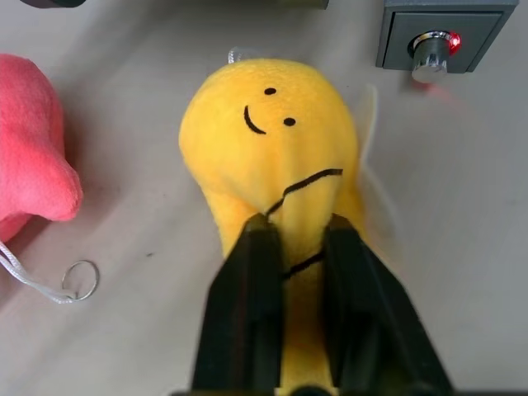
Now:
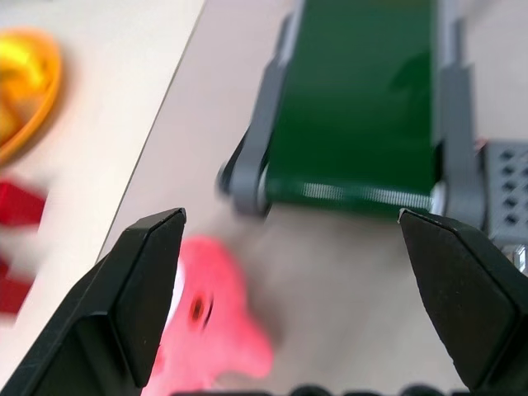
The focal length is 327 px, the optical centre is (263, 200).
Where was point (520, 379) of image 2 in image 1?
on the gripper
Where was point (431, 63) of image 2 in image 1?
out of view
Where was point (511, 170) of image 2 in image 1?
out of view
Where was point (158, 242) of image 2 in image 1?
on the gripper
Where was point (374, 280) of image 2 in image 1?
hidden
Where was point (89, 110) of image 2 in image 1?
out of view
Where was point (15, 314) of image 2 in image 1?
out of view
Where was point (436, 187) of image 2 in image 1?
out of view
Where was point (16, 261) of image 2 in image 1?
out of view
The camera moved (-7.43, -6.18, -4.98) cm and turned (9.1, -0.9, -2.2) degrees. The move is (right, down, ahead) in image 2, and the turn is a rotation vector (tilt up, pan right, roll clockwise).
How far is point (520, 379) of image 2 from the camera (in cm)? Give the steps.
In image 1: it moves with the camera, so can't triangulate
Estimated depth ~ 5.9 cm
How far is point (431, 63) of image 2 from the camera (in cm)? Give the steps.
In image 1: out of view, so can't triangulate
Estimated depth ~ 16.7 cm
